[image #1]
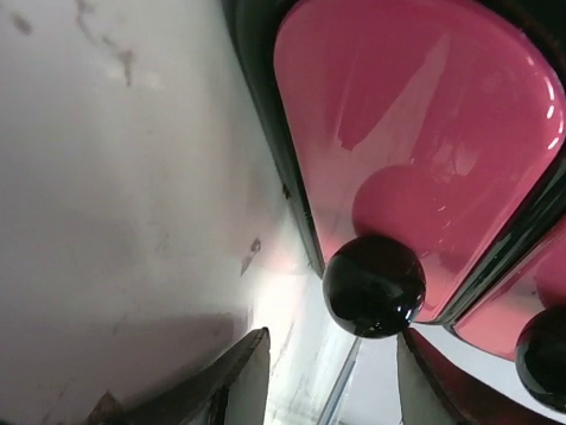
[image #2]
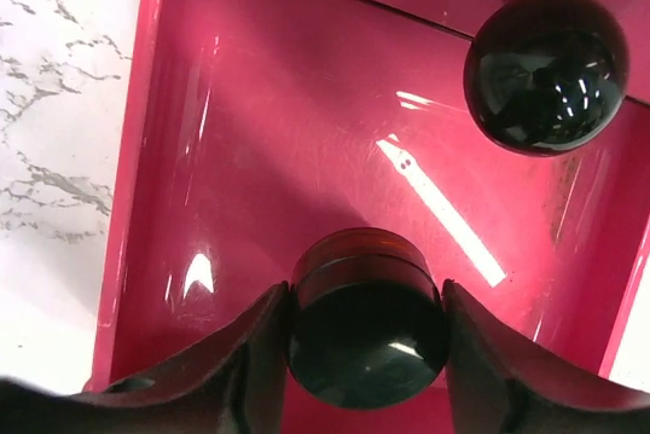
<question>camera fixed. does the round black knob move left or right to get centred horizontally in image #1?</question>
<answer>left</answer>
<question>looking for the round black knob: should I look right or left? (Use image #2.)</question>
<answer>right</answer>
